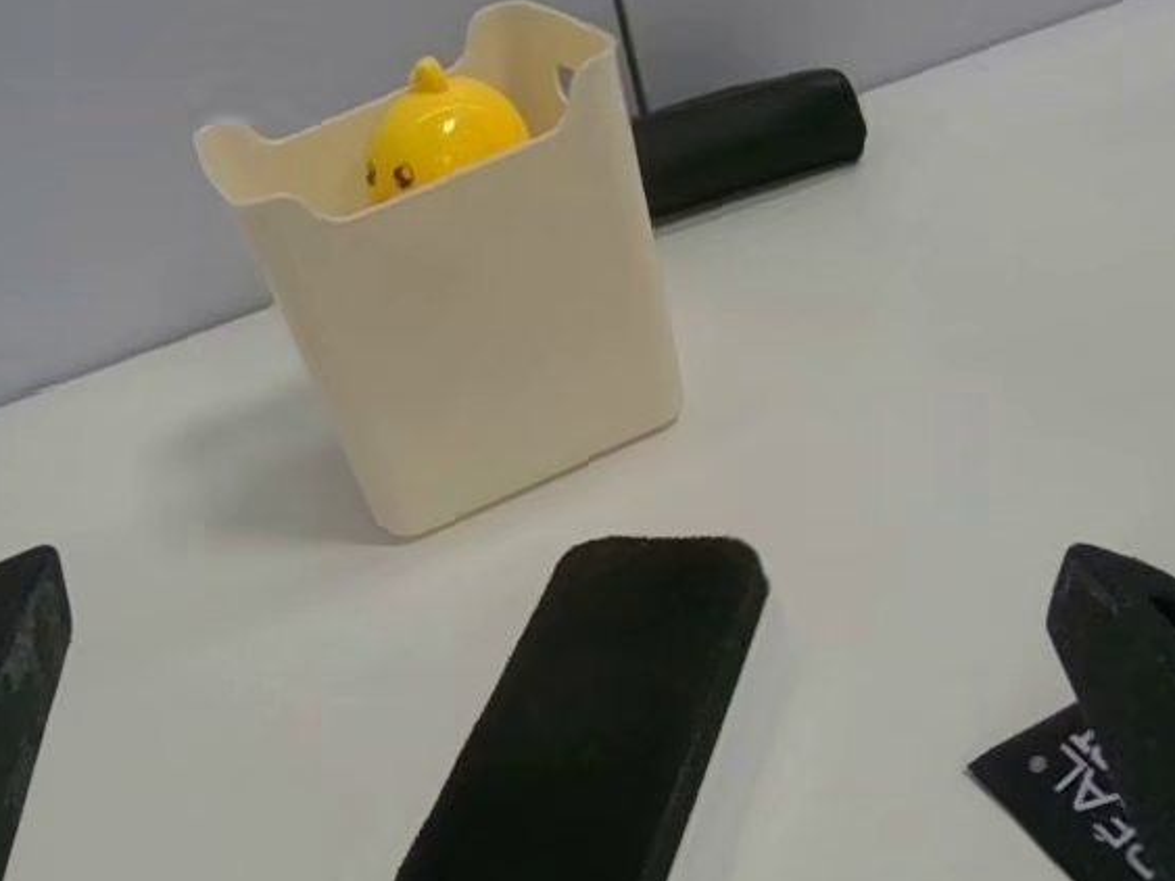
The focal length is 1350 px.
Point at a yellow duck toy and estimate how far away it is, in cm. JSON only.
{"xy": [449, 122], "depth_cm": 39.7}
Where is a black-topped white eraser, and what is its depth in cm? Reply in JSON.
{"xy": [570, 856], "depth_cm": 27.4}
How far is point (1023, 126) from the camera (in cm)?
53.3
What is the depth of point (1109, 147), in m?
0.50
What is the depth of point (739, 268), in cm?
51.7
